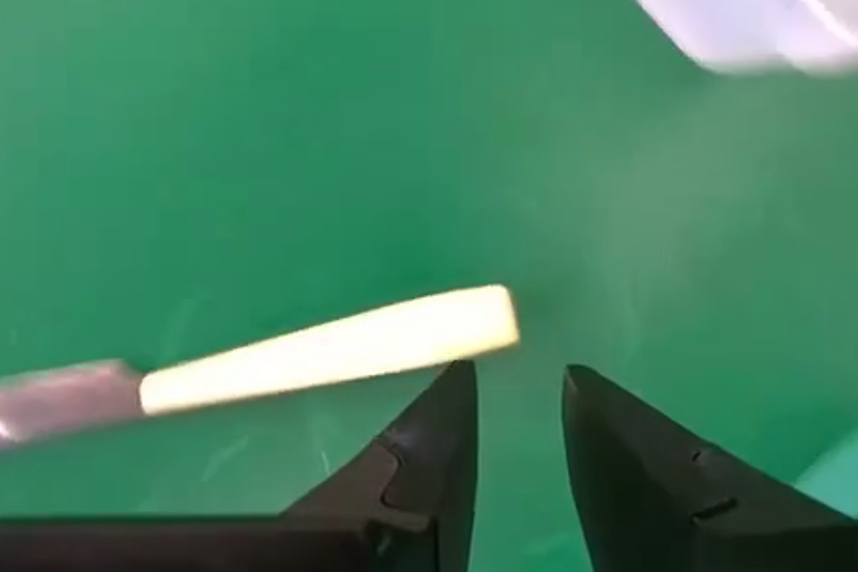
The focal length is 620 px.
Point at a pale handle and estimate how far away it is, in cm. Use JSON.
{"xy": [425, 332], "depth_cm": 17.8}
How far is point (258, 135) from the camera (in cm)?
18.0
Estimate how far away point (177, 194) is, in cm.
18.1
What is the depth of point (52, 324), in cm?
18.4
